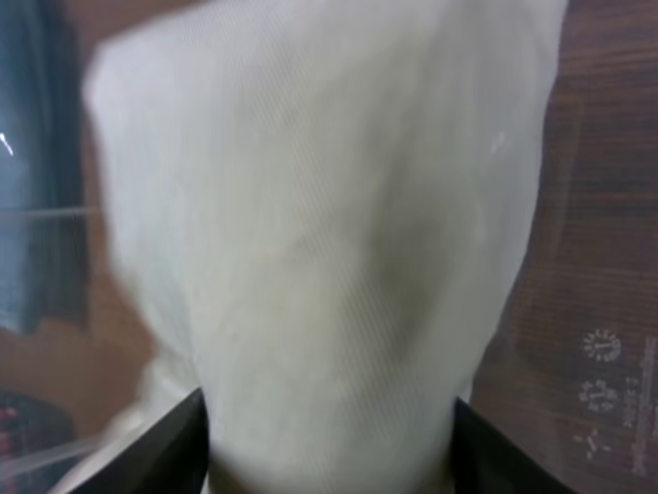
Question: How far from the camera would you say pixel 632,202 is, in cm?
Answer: 12.7 cm.

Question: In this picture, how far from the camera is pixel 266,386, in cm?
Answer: 8.3 cm.

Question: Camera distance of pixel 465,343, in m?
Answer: 0.147 m.

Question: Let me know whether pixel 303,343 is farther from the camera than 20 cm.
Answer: No.

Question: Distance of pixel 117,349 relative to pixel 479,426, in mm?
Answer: 248 mm.

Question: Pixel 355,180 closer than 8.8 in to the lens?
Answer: Yes.

